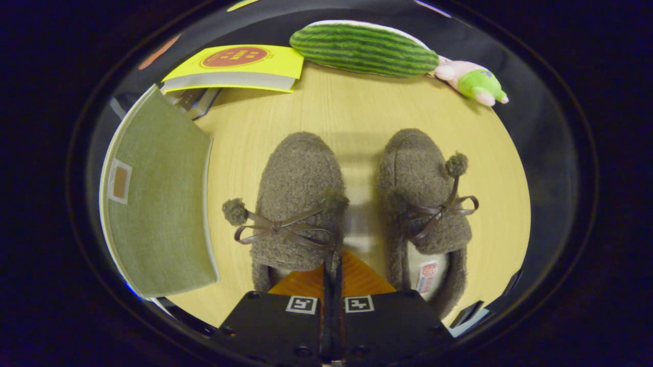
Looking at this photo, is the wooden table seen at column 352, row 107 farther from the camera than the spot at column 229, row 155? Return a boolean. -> true
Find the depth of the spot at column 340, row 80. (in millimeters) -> It's roughly 258 millimeters from the lens.
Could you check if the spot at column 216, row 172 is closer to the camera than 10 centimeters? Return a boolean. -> false
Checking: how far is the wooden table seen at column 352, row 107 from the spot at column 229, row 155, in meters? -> Around 0.203 meters, point to point.
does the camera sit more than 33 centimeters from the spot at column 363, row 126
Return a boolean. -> false
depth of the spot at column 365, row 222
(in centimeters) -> Its depth is about 17.1 centimeters.
